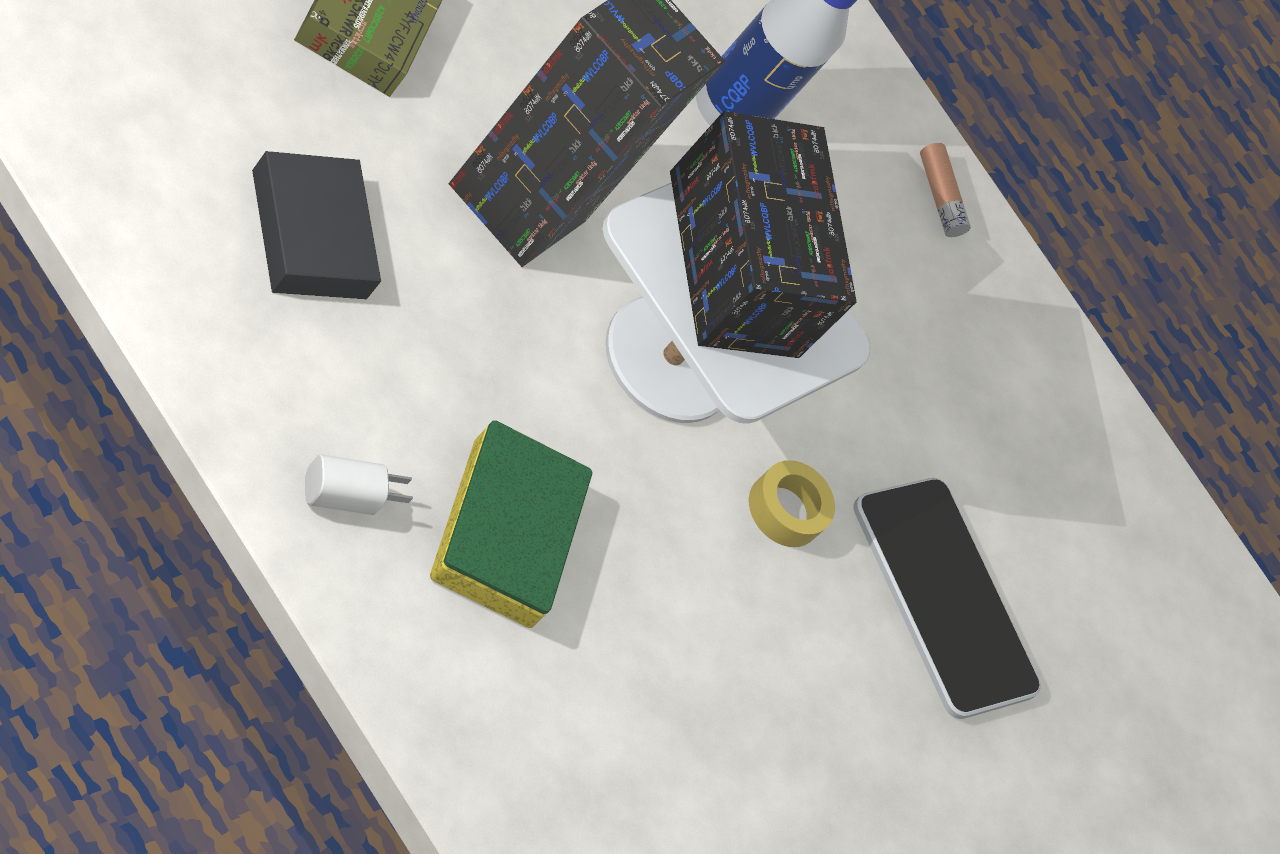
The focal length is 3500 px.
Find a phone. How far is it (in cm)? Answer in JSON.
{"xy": [947, 597], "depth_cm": 223.9}
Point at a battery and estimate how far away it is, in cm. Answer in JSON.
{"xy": [945, 190], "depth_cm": 239.6}
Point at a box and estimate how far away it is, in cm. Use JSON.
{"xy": [584, 122], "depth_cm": 211.3}
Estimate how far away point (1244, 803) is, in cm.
228.4
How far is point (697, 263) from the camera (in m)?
2.129
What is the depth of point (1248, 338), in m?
3.534
